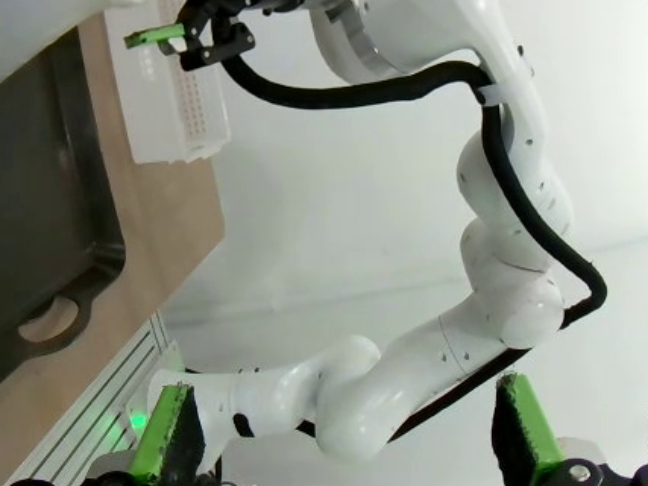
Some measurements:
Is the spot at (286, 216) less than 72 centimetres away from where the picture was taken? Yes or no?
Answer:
No.
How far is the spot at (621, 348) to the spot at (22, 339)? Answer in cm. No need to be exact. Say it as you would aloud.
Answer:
One hundred seventy-one centimetres.
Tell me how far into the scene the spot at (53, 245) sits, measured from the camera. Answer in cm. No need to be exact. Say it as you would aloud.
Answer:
Forty-seven centimetres.
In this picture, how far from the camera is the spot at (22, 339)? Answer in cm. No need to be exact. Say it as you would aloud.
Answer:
Thirty-nine centimetres.
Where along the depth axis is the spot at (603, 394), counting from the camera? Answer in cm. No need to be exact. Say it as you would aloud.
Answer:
One hundred sixty-five centimetres.
